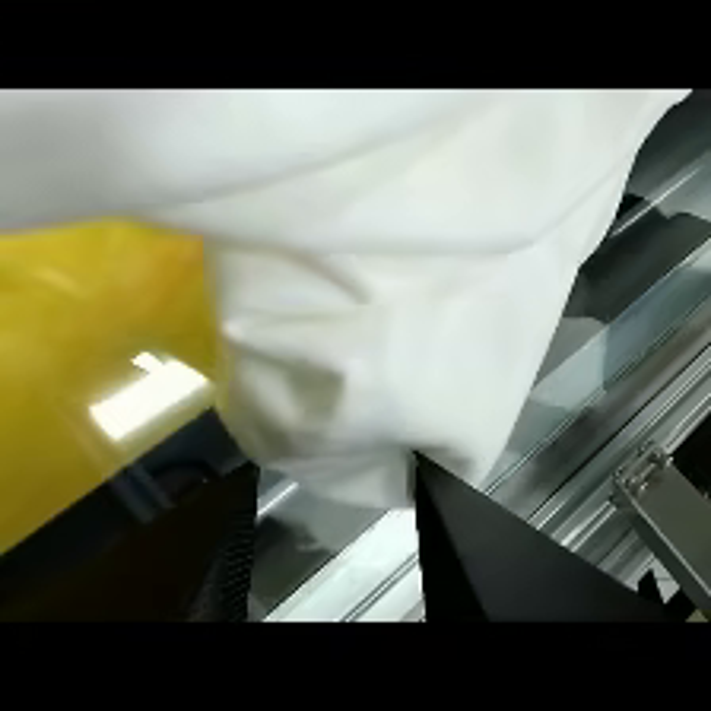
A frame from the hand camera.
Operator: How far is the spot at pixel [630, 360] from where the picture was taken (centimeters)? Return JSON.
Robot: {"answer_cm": 34.8}
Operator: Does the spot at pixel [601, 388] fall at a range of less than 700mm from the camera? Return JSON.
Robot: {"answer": true}
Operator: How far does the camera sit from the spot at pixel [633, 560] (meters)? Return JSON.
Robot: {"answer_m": 0.466}
